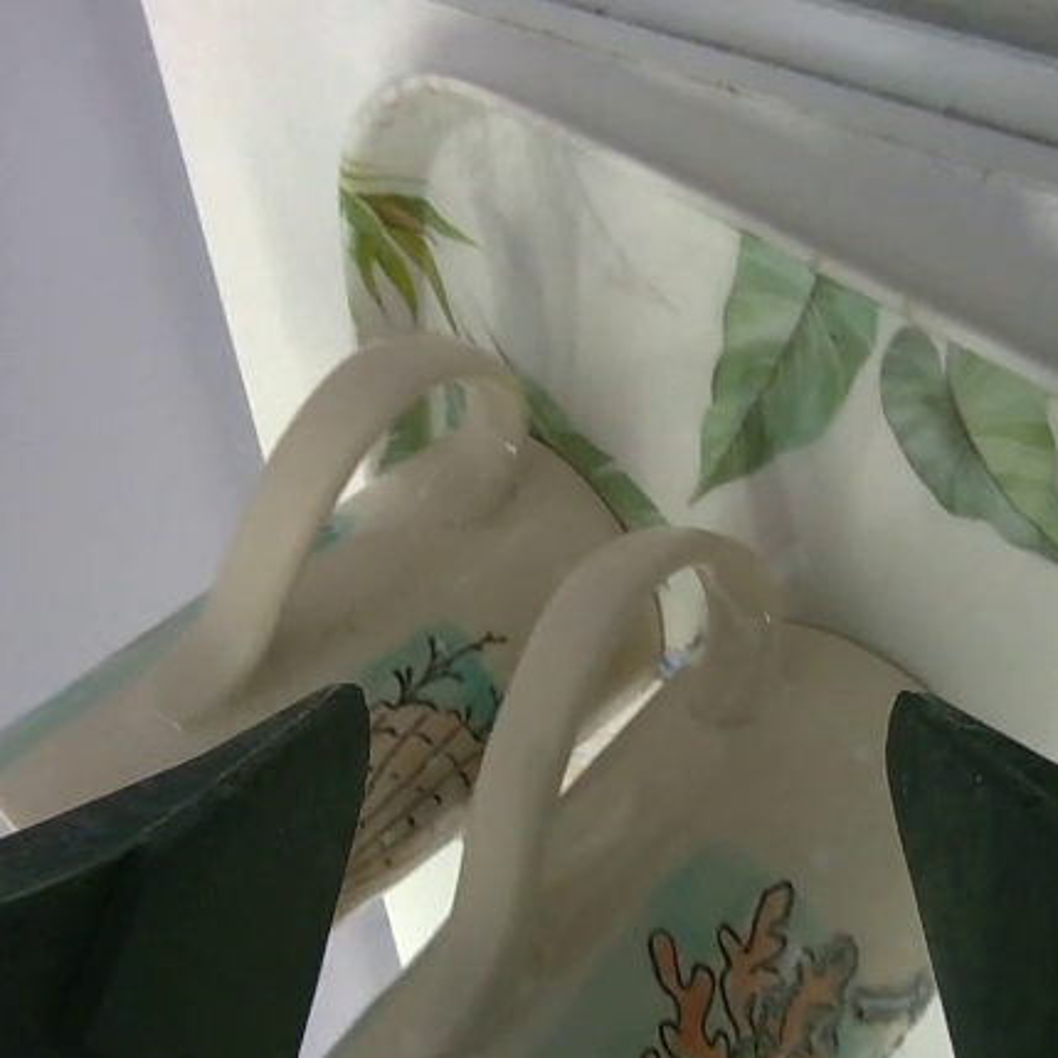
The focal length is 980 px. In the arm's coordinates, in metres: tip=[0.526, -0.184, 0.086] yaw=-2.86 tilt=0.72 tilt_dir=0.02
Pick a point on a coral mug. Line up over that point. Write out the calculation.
Coral mug: at (800, 987)
Spot straight below the gripper: (860, 510)
Offset right in the image ≈ 0.036 m (measured in the arm's xy plane; from this camera angle, the point appears left of the landing spot)
Offset up in the image ≈ -0.045 m
Image right, in the arm's axes = (cos(yaw), sin(yaw)) = (cos(-2.86), sin(-2.86)) = (-0.961, -0.278)
Image up, in the arm's axes = (-sin(yaw), cos(yaw)) = (0.278, -0.961)
Move = offset right × image right + offset up × image up = 0.036 × (-0.961, -0.278) + (-0.045) × (0.278, -0.961) = (-0.047, 0.033) m
Goal = tip + move = (0.526, -0.184) + (-0.047, 0.033) = (0.479, -0.151) m
Distance to move = √((-0.047)² + 0.033²) = 0.057 m
Lined up to begin with (within 0.02 m)? 0.057 ≥ 0.02, so no
